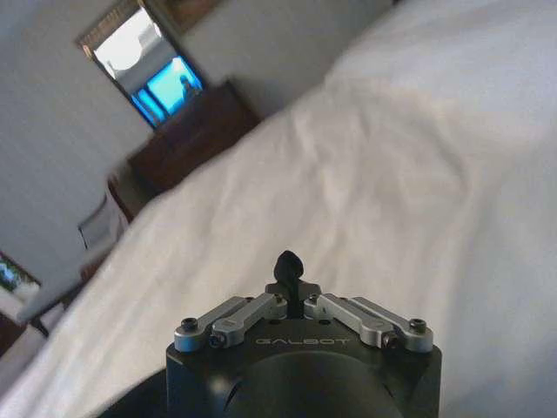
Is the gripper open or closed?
Closed

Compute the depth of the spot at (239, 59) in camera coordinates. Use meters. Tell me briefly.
Somewhere near 3.05 m.

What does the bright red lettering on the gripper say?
The lettering is pale grey rather than red, and it reads GALBOT.

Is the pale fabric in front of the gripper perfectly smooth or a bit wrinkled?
A bit wrinkled

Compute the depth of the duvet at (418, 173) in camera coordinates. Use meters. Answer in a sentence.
It's about 0.45 m away.

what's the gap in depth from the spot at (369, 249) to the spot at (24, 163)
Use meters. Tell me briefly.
2.91 m behind.

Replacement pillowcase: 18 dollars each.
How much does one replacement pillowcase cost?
18 dollars

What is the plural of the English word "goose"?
The plural of "goose" is "geese".

